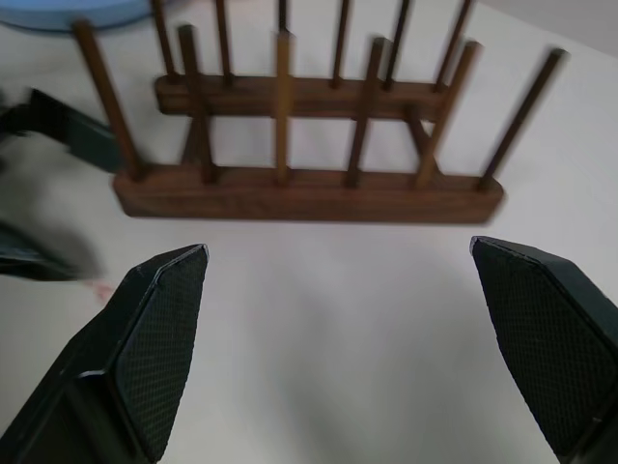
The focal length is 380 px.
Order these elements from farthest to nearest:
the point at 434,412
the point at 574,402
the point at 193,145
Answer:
1. the point at 193,145
2. the point at 434,412
3. the point at 574,402

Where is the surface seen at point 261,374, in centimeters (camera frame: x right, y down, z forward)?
(-1.8, 6.0, 15.7)

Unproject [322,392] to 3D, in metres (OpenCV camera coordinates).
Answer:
(0.007, 0.066, 0.155)

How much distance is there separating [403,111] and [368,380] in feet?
0.634

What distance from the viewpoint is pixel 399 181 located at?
0.208 meters

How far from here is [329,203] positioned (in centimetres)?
20.3

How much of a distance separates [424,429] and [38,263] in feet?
0.559

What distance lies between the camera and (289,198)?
20.1 cm

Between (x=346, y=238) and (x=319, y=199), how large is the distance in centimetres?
2.6

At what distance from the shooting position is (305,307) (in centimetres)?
17.8

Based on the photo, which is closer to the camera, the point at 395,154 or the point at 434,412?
the point at 434,412

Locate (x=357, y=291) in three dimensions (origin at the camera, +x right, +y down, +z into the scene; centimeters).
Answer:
(2.6, 3.0, 18.5)

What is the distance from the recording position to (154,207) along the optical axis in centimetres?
19.9

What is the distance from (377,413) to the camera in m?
0.150

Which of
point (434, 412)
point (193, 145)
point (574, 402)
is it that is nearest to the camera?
point (574, 402)

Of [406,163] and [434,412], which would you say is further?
[406,163]

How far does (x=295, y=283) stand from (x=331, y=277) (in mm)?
18

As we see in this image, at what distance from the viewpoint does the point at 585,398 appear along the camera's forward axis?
0.062m

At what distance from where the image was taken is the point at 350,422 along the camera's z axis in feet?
0.486

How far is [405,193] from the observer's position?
203 millimetres

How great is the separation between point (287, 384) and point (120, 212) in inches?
5.06

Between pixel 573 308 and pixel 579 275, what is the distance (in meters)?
0.011

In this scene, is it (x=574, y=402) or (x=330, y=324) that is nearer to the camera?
(x=574, y=402)
